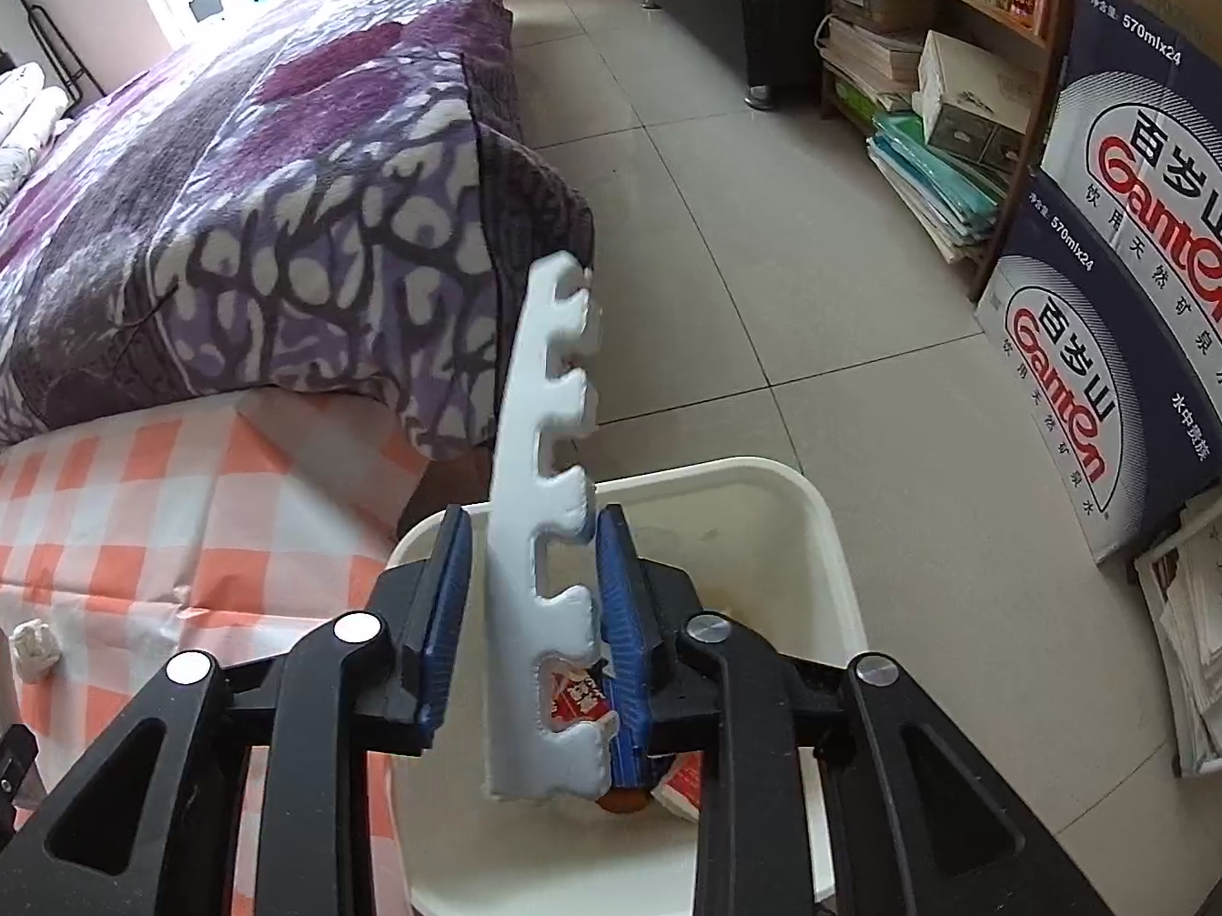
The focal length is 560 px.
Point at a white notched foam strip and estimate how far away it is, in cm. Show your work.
Position in the image: (547, 520)
Edges: (485, 526), (593, 525)
Apparent span = sqrt((593 - 485)^2 + (526 - 525)^2) = 108 px
Real span: about 2.2 cm
Distance = focal length * real span / apparent span = 560 * 2.2 / 108 = 11.4 cm
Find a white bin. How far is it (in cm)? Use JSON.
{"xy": [802, 520], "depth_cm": 25.0}
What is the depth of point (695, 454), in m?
0.555
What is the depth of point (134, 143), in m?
0.596
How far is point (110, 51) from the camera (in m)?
1.611
